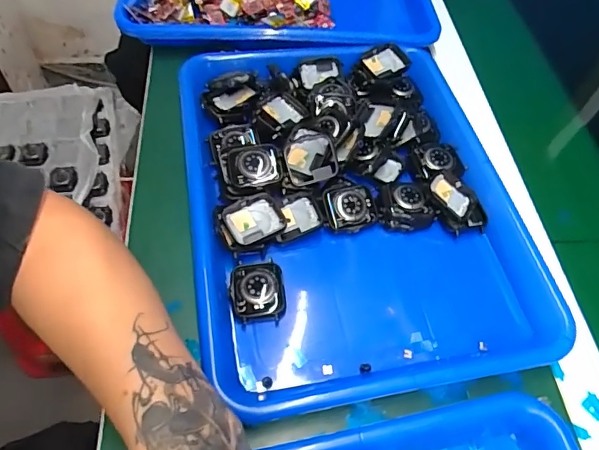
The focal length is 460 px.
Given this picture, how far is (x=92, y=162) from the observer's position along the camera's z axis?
2.465 ft

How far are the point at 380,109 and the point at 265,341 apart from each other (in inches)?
8.83

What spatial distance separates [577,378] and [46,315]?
35.2 cm

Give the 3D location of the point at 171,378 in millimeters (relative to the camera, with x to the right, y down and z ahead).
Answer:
(-65, 78, 235)

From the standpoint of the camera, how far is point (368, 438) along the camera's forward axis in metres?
0.263

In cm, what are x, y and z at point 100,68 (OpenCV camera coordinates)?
(-59.1, -46.7, 140.3)

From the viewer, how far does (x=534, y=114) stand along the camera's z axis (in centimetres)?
89.6

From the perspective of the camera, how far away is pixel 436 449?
27.8 cm

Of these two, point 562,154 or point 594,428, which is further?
point 562,154

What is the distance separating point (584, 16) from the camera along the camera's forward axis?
2.451 ft

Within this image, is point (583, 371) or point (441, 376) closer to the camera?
point (441, 376)

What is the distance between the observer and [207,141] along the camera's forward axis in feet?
1.293

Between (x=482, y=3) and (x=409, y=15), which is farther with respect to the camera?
(x=482, y=3)

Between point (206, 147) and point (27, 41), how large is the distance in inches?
49.64

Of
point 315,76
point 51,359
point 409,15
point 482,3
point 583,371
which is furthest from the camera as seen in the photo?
point 51,359

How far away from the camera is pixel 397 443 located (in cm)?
26.8

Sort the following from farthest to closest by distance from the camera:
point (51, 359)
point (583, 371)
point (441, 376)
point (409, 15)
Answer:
point (51, 359) > point (409, 15) > point (583, 371) > point (441, 376)

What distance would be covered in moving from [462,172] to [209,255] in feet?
0.730

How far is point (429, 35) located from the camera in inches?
18.45

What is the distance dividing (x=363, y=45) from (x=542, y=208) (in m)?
0.768

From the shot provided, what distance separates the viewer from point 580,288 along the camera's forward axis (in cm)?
107.0

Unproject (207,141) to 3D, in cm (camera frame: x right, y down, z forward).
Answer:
(-7.8, -7.0, 39.5)

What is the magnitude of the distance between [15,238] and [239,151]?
166 mm
